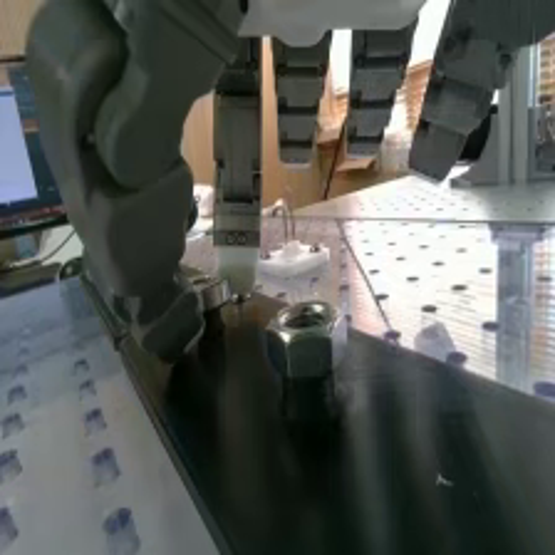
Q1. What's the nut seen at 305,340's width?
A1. Roughly 20 millimeters.

